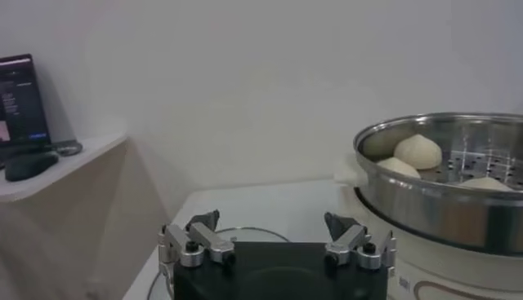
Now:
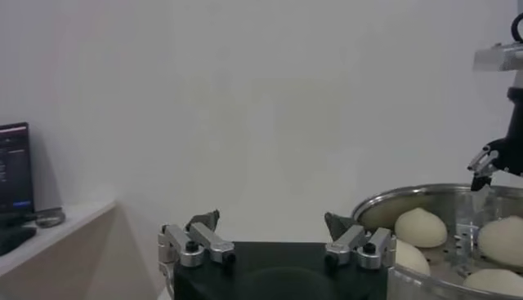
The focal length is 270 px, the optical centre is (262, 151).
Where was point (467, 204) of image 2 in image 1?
[464, 131]
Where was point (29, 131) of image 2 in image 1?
[34, 64]
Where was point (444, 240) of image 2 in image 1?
[438, 163]
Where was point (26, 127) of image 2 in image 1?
[30, 59]
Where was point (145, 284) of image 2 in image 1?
[159, 211]
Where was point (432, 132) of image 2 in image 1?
[440, 66]
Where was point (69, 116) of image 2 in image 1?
[71, 48]
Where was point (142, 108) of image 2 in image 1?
[146, 39]
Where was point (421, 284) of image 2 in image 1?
[412, 186]
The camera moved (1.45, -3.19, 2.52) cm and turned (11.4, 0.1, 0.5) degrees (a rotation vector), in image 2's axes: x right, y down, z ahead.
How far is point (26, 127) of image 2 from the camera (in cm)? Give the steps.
Match in image 1: (30, 59)
Lens distortion: small
Corrected for the turn = (30, 59) rotated by (-11.4, -0.1, -0.5) degrees = (39, 118)
Parallax in x = 39 − 26 = 13 px
Pixels from centre = 39 − 262 = -223 px
Depth = (focal length × move right − pixels from centre × move ahead) ÷ parallax = (270 × 1.45 − (-223) × 2.52) ÷ 13 = (391.5 − (-561.96)) ÷ 13 = 953.46 ÷ 13 = 73.3 cm
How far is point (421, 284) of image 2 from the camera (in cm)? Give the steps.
Match in image 1: (412, 186)
Lens distortion: small
Corrected for the turn = (412, 186) rotated by (-11.4, -0.1, -0.5) degrees = (419, 241)
Parallax in y = 241 − 284 = -43 px
Pixels from centre = 241 − 151 = 90 px
Depth = (focal length × move down − pixels from centre × move ahead) ÷ parallax = (270 × (-3.19) − 90 × 2.52) ÷ (-43) = (-861.3 − 226.8) ÷ (-43) = -1088.1 ÷ (-43) = 25.3 cm
